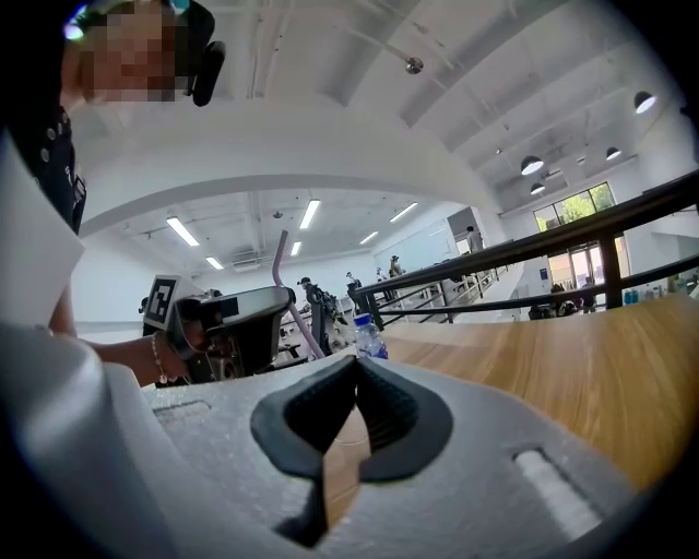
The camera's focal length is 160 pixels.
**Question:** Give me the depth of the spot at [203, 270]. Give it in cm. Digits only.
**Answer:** 432.0

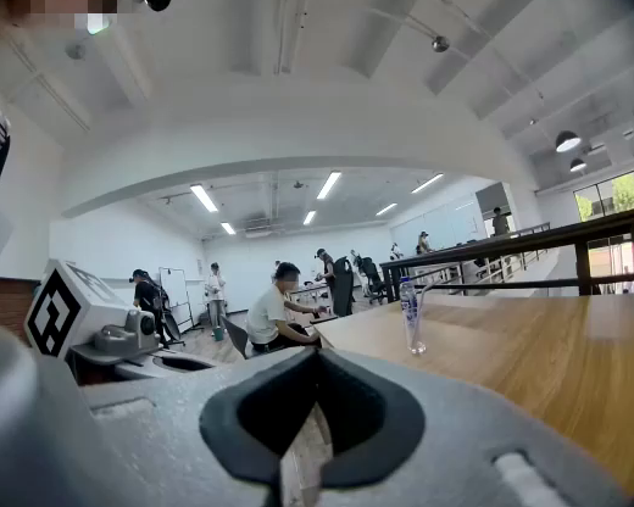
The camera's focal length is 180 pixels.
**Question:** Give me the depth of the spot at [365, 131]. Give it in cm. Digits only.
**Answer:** 194.0

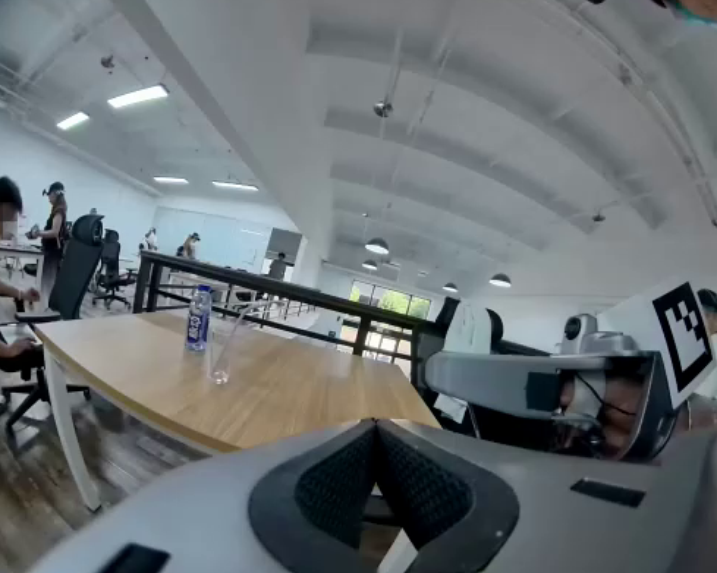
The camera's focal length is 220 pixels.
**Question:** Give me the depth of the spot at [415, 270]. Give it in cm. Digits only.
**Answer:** 696.3

